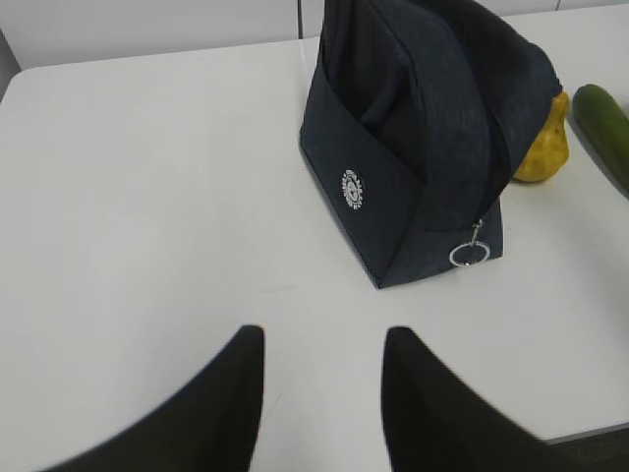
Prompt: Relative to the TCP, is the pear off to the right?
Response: Yes.

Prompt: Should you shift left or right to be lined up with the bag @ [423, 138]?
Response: right

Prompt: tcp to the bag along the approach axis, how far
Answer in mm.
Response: 177

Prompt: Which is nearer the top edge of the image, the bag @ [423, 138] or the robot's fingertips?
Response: The bag @ [423, 138].

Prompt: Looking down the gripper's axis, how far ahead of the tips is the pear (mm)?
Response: 299

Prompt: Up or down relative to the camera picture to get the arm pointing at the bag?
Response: up

